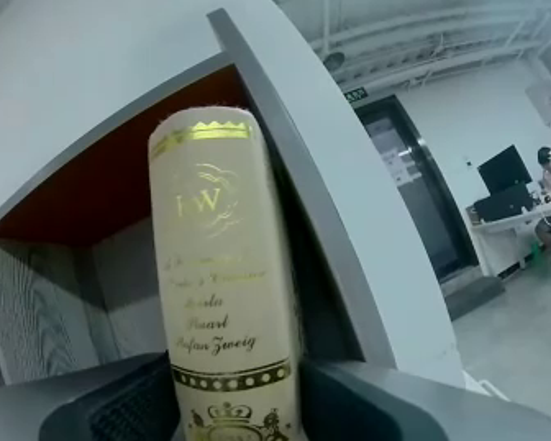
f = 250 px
| the spot at (x=466, y=171) or the spot at (x=66, y=207) farther away | The spot at (x=466, y=171) |
| the spot at (x=154, y=300) distance to camera | 9 in |
| farther from lens, the spot at (x=179, y=251) or the spot at (x=404, y=246) | The spot at (x=404, y=246) |
| direct distance the spot at (x=466, y=171)–the spot at (x=154, y=300) | 143 in |
| viewer distance to the spot at (x=123, y=59) | 12 in |
| camera range to the spot at (x=341, y=40) | 75 in |
| Distance (the spot at (x=179, y=251), the spot at (x=404, y=246)) | 8 in |
